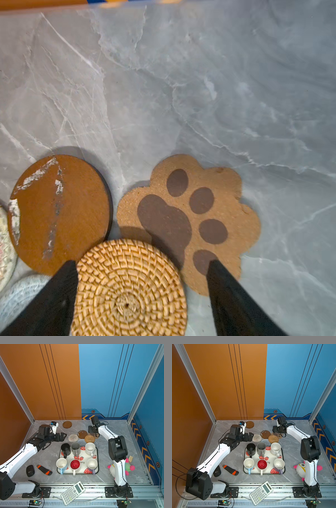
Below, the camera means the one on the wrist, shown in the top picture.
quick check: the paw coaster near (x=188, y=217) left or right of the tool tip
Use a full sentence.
For alignment with the paw coaster near (x=188, y=217), the direction of travel is right.

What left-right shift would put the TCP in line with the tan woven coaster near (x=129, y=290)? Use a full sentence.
The side-to-side move that centers the gripper on the tan woven coaster near (x=129, y=290) is 0.012 m to the left.

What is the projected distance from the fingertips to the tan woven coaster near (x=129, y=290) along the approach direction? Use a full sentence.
In the gripper's forward direction, the gap from the tips to the tan woven coaster near (x=129, y=290) measures 0.040 m.

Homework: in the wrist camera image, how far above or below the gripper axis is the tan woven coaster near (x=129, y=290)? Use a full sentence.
In end-effector coordinates, the vertical delta from the gripper's pointing axis to the tan woven coaster near (x=129, y=290) is 0.083 m down.

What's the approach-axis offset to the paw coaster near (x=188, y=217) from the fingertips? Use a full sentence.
Measured along the approach axis, the fingertips are short of the paw coaster near (x=188, y=217) by 0.072 m.

